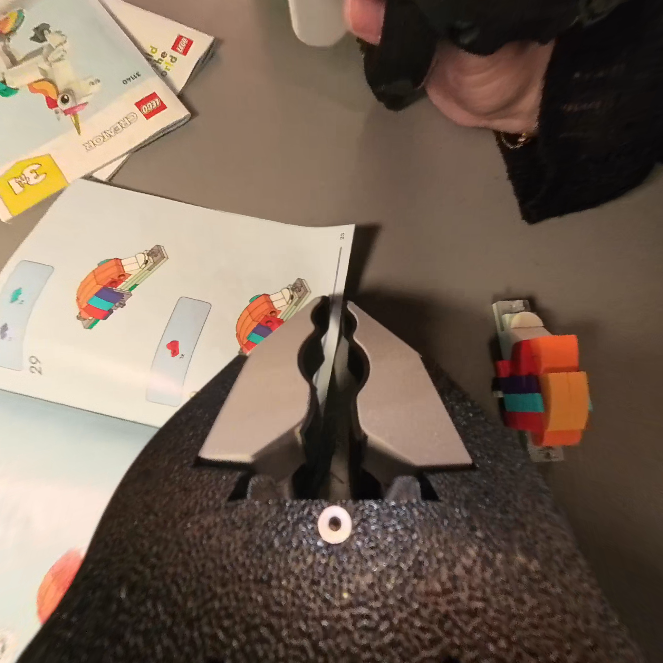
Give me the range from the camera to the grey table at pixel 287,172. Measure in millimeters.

That's 174 mm.

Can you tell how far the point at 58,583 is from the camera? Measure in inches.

I'd estimate 4.6 in.

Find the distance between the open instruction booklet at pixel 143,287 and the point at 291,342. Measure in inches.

About 3.7 in apart.

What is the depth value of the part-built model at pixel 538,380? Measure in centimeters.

12.4 cm.

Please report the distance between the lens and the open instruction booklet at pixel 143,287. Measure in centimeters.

Approximately 14.1 cm.

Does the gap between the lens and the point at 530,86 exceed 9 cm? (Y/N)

Y

